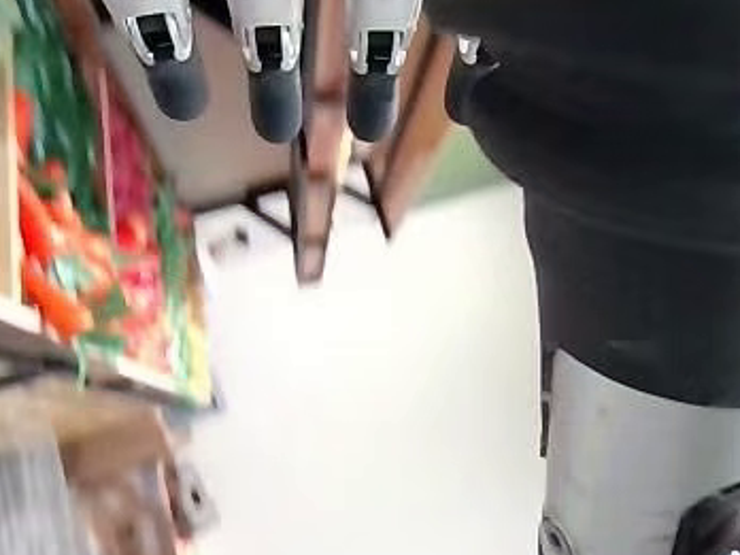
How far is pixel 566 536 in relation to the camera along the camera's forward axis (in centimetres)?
11.6

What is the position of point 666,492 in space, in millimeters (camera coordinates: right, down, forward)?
(44, 32, 96)

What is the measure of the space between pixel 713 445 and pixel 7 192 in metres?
0.731

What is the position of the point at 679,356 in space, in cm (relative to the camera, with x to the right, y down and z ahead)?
(3.8, 1.0, 8.1)

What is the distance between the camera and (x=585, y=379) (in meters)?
0.093

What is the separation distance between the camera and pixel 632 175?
6.6 cm

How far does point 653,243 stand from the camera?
0.072 meters

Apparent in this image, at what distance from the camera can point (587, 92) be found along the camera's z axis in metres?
0.064

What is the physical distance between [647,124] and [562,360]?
0.043 meters

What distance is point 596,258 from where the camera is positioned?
7.9cm

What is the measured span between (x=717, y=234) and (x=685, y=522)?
0.054 metres

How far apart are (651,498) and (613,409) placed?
0.058ft

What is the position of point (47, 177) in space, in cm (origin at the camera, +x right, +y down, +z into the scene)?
(-41.5, -12.8, 81.3)

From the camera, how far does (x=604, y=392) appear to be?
0.092m

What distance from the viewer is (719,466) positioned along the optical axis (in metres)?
0.091

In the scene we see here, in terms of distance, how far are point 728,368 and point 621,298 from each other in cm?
1.5

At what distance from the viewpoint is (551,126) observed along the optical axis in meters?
0.070
